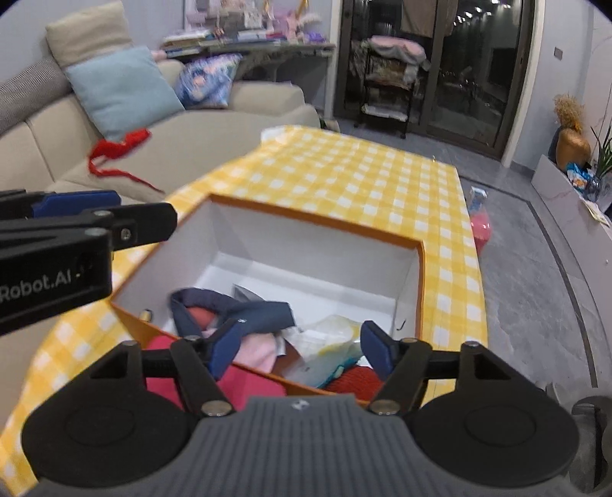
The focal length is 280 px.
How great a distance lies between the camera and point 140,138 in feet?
2.55

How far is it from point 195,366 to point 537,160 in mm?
2887

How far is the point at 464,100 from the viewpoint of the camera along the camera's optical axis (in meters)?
1.98

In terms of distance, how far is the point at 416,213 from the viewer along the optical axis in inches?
22.42

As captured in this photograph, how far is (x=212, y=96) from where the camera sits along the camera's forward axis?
3.587 feet

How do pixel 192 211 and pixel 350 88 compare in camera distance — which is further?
pixel 350 88

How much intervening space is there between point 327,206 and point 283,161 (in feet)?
0.70

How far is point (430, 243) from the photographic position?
0.50m

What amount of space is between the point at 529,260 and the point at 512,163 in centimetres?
145.0

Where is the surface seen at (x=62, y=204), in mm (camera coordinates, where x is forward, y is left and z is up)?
(105, 122, 27)

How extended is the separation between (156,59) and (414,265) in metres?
1.70

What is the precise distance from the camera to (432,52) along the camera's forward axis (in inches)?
68.31

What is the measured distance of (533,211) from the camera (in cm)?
146.1

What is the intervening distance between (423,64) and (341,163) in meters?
1.85

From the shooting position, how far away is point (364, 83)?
200.4cm

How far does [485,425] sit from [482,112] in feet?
9.32

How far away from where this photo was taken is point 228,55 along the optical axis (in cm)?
112.5

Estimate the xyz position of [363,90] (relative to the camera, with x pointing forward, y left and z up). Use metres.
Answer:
(2.151, -0.526, 1.459)

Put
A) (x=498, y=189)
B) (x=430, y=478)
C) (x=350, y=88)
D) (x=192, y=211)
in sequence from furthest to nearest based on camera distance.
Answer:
(x=350, y=88) > (x=498, y=189) > (x=192, y=211) > (x=430, y=478)

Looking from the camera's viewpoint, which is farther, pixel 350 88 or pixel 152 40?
pixel 350 88

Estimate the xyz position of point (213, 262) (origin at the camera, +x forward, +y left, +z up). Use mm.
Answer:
(434, 140, -8)

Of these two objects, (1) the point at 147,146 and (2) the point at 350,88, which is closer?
(1) the point at 147,146

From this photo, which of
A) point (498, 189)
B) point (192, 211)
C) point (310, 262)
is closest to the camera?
point (192, 211)
